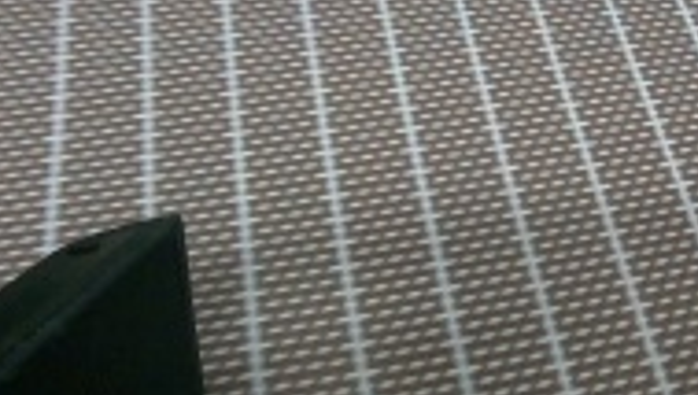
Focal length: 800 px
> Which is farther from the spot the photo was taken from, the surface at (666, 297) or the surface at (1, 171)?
The surface at (1, 171).
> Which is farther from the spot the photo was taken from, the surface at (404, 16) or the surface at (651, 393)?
The surface at (404, 16).
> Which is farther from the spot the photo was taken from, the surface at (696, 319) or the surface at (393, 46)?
The surface at (393, 46).
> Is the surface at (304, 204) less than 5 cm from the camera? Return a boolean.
False
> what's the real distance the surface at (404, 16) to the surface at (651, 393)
7.3 cm.
